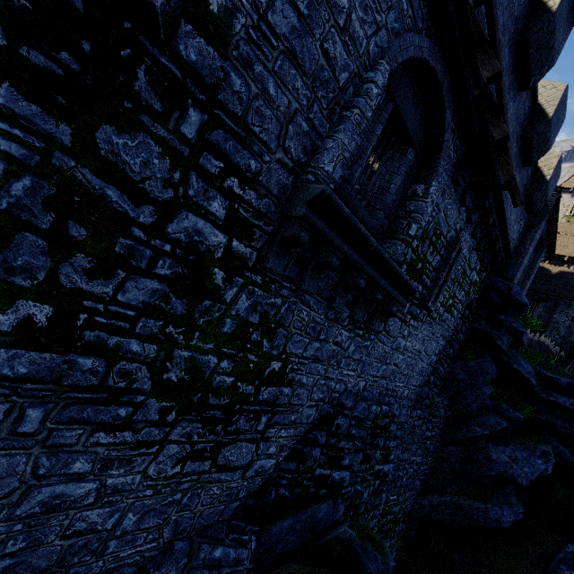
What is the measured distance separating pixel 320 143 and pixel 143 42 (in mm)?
2468

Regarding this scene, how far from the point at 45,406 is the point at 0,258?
1599 mm

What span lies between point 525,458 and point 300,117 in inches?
648

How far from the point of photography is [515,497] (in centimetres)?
1230

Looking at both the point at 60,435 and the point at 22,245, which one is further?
the point at 60,435

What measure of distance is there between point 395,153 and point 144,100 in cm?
553

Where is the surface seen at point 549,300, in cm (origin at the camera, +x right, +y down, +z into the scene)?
(2035, 108, 2227)

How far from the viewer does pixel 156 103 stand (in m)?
2.83

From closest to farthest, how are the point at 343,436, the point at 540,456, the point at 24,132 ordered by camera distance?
the point at 24,132
the point at 343,436
the point at 540,456

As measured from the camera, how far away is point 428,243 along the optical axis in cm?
767

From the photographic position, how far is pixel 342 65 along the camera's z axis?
411 centimetres

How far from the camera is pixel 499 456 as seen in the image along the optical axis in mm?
12688

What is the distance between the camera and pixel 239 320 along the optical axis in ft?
14.2

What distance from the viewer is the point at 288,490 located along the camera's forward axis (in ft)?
21.0

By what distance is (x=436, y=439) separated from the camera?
1258 centimetres

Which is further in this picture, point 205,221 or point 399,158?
point 399,158

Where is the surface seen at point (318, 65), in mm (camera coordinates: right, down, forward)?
(429, -2982, 3871)

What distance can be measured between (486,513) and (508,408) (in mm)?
4596

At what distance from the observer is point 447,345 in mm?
11438

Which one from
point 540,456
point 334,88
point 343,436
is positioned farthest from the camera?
point 540,456

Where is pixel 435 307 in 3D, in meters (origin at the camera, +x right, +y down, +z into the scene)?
(4.68, 0.64, 9.05)

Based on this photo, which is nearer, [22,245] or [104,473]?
[22,245]

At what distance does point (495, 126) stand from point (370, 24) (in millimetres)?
2963
